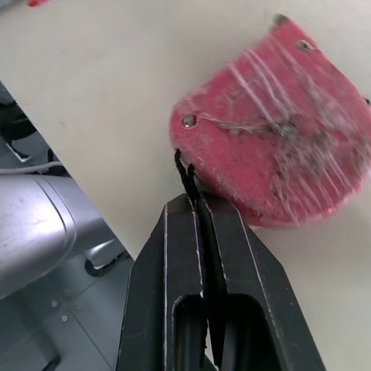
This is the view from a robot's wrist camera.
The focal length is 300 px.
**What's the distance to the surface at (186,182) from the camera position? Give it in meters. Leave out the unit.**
0.095

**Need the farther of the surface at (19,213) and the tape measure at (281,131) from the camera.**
surface at (19,213)

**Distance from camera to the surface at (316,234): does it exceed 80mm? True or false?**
True.

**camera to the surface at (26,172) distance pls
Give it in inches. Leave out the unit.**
10.9

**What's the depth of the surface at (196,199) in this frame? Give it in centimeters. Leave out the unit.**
9.3

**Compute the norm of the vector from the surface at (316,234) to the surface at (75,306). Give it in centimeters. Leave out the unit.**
83.2

